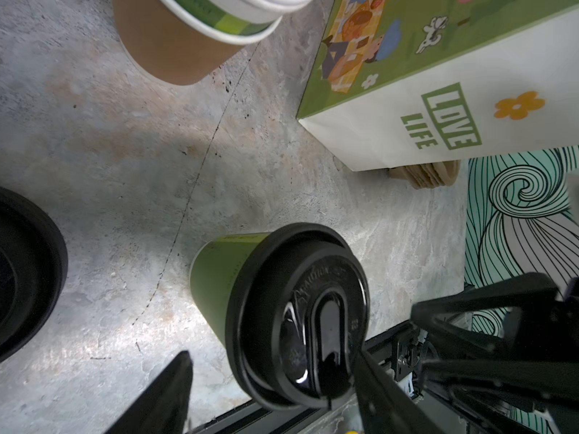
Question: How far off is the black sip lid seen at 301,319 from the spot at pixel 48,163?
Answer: The distance is about 17 cm.

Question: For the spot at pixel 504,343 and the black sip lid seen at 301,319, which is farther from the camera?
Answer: I think the spot at pixel 504,343.

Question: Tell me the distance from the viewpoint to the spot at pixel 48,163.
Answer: The depth is 14 cm.

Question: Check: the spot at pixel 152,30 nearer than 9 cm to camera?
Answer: No.

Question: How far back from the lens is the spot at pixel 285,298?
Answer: Depth: 10 cm.

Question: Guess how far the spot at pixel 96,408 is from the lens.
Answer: Depth: 15 cm.

